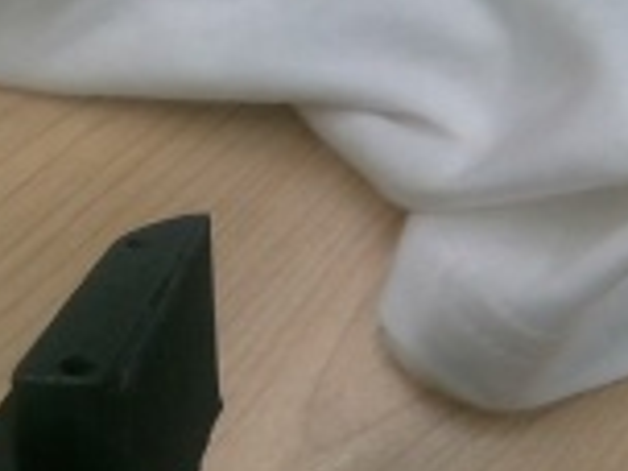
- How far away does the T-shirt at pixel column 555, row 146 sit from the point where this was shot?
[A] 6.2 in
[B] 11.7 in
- [A]
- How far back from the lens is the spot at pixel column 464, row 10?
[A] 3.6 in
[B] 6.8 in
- [B]
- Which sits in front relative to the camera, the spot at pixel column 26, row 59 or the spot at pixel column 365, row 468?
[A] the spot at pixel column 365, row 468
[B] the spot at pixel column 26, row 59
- [A]
